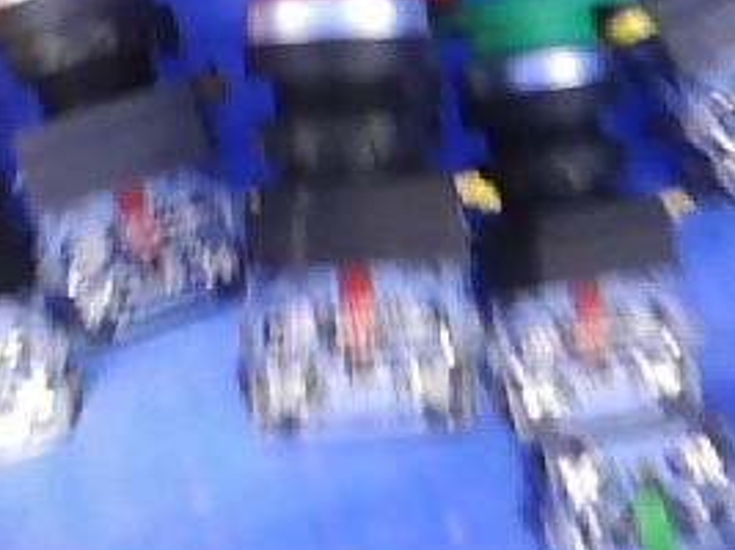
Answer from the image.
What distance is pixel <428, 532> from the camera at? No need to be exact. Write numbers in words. twenty-six centimetres
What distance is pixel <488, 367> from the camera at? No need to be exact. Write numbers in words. twenty-four centimetres
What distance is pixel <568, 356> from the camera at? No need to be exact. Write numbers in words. twenty-three centimetres
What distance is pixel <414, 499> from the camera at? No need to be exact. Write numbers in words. twenty-six centimetres
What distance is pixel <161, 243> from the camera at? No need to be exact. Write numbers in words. twenty-three centimetres
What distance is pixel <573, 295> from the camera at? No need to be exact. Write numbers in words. twenty-three centimetres
